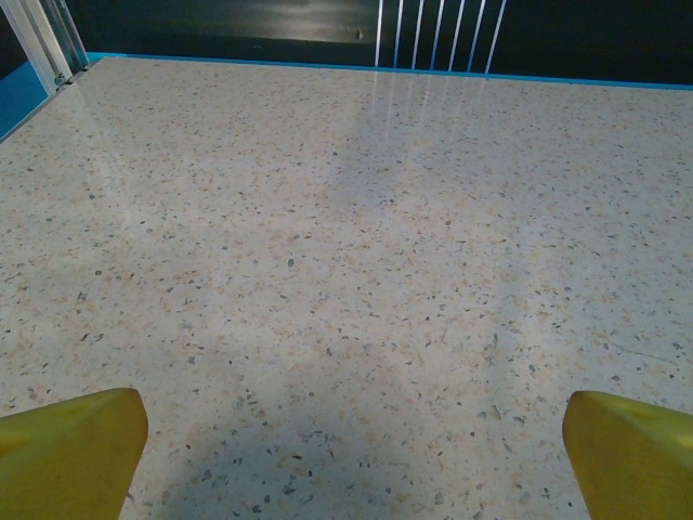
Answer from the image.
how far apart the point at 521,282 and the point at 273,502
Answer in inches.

Approximately 6.2 in.

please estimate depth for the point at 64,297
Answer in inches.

The depth is 8.4 in.

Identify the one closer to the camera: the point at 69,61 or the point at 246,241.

That's the point at 246,241.

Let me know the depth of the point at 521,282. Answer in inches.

Roughly 8.8 in.

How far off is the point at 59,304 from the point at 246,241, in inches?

That's roughly 3.9 in.

